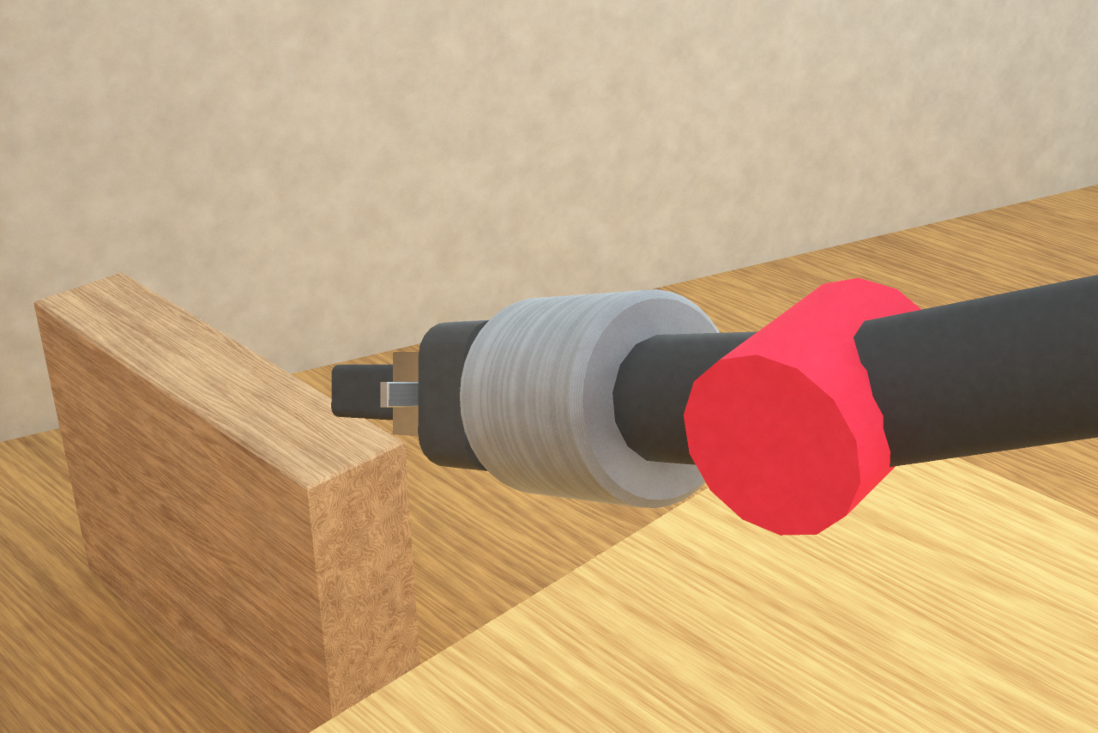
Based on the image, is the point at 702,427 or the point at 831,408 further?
the point at 702,427

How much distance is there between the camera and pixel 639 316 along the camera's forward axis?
17.82 inches

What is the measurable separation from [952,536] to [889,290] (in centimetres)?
71.6

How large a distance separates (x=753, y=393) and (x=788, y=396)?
1.1cm

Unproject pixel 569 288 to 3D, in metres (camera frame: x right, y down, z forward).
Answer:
(0.046, -0.178, 3.173)

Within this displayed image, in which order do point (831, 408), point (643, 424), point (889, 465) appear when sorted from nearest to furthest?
point (831, 408) → point (889, 465) → point (643, 424)

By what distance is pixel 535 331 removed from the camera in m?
0.468

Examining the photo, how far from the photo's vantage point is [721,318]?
314.9 centimetres

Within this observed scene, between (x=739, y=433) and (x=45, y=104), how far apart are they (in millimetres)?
2338

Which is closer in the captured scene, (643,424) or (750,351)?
(750,351)

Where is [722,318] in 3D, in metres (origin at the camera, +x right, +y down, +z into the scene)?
(0.396, -0.108, 3.149)

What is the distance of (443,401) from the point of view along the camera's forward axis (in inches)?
20.09

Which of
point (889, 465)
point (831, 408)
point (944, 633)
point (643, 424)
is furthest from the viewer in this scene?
point (944, 633)

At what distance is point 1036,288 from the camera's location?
365 millimetres

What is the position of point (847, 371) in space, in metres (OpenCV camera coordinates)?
(0.080, 0.001, 0.371)

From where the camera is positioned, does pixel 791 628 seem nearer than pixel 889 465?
No

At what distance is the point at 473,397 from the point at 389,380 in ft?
0.338

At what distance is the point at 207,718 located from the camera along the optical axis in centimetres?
203.5

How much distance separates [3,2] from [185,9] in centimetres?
31.1

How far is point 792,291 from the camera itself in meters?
3.270

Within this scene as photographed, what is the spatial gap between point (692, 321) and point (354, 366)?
19.5 centimetres

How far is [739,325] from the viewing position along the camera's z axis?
3119 millimetres

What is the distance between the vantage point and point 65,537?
7.969ft
